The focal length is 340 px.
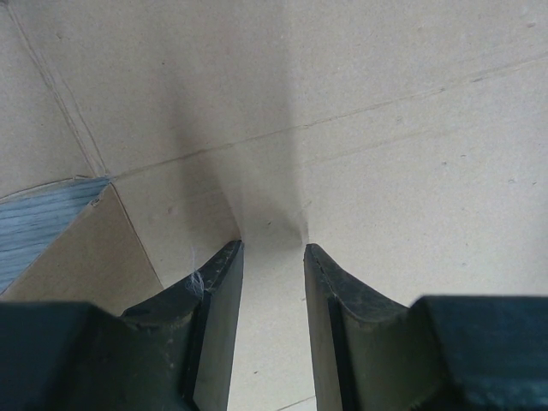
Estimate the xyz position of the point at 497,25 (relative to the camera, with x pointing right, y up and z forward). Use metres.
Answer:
(0.088, 0.072, 0.131)

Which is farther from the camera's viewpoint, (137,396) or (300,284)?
(300,284)

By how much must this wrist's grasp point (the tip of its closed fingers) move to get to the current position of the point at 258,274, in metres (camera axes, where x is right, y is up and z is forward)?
(-0.005, -0.015, 0.008)

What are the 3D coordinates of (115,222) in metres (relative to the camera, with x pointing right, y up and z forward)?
(-0.058, -0.006, 0.122)

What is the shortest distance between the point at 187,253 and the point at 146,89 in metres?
0.07

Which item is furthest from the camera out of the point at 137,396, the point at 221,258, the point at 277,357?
the point at 277,357

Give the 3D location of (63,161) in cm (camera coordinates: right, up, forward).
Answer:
(-7.1, 1.5, 11.1)

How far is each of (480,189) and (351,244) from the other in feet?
0.24

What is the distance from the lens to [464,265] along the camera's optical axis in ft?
0.65

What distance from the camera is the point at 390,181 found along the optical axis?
5.95 inches

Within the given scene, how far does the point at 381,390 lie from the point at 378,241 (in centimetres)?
12.0

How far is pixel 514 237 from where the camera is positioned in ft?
0.64

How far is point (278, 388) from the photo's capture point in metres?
0.21

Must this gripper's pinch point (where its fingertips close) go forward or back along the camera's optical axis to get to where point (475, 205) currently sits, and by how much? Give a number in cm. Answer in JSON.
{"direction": "forward", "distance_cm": 2.4}

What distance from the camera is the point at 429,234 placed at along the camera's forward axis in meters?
0.17

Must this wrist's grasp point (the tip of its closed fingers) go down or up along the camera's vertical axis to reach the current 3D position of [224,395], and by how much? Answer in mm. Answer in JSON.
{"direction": "down", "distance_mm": 44}

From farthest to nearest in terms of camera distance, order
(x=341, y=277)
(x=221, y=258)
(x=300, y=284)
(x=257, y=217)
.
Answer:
(x=300, y=284) → (x=257, y=217) → (x=221, y=258) → (x=341, y=277)

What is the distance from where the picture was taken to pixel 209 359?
83mm

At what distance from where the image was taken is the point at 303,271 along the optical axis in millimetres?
164

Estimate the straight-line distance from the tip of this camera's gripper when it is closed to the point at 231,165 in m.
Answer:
0.04

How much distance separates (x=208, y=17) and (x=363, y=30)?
0.05 metres

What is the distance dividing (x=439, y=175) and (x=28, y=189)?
0.17 m

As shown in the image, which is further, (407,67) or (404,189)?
(404,189)

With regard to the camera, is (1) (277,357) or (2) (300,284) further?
(1) (277,357)

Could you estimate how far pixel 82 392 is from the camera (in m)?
0.04

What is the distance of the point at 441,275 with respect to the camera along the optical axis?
0.20 meters

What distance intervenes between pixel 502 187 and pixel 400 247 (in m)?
0.06
